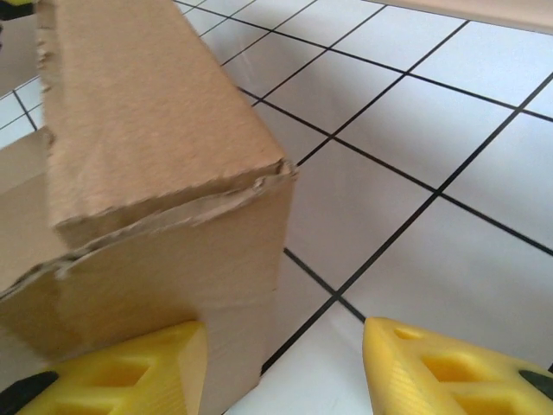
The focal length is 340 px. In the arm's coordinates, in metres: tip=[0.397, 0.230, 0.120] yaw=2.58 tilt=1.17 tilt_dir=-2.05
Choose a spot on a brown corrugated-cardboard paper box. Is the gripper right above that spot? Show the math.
Brown corrugated-cardboard paper box: pixel (147, 225)
Going straight down, the gripper lands at: (329, 409)
Error right in the image ≈ -0.015 m
Error up in the image ≈ 0.006 m
Image right, in the arm's axes = (cos(yaw), sin(yaw)) = (cos(2.58), sin(2.58)) = (-0.846, 0.533)
Image up, in the arm's axes = (-sin(yaw), cos(yaw)) = (-0.533, -0.846)
Move = error right × image right + error up × image up = -0.015 × (-0.846, 0.533) + 0.006 × (-0.533, -0.846) = (0.009, -0.013) m
Target = tip + move = (0.397, 0.230) + (0.009, -0.013) = (0.406, 0.217) m
Length of the move = √(0.009² + (-0.013)²) = 0.016 m
Lined up (within 0.02 m)? 0.016 < 0.02, so yes
